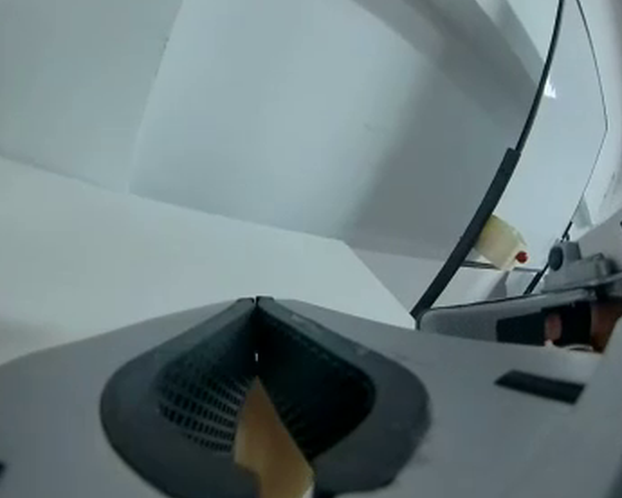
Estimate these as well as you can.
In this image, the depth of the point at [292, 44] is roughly 51.0 centimetres.
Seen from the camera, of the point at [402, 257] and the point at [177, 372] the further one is the point at [402, 257].
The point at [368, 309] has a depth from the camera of 47.8 centimetres.
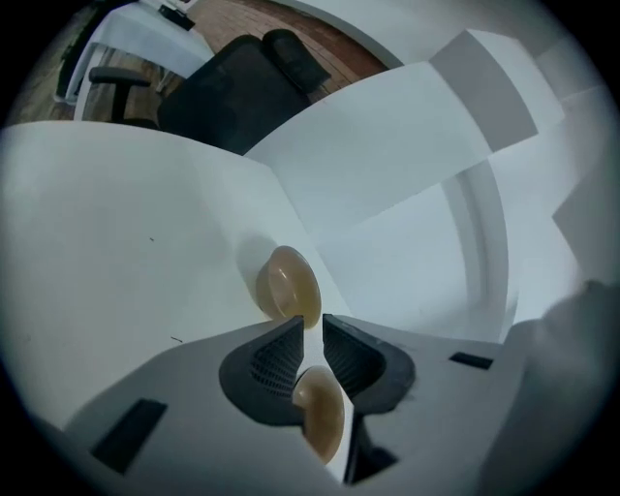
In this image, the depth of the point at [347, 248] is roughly 62.5 centimetres.
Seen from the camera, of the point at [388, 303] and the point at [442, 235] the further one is the point at [388, 303].
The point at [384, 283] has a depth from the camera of 62.2 centimetres.
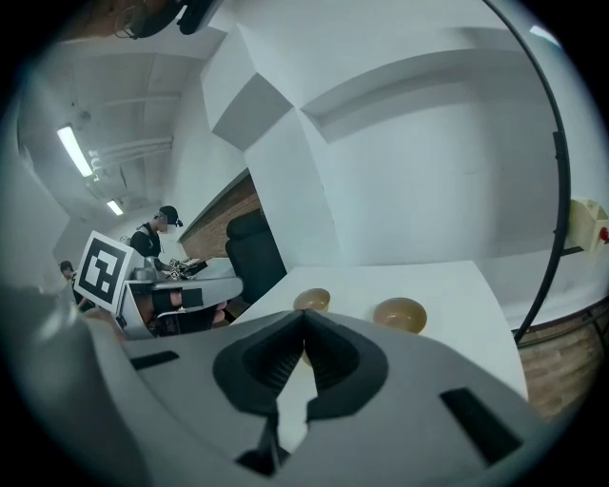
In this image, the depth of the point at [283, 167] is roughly 61.2 centimetres.
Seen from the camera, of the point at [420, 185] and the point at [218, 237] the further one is the point at [218, 237].
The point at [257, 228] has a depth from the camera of 99.1 centimetres.
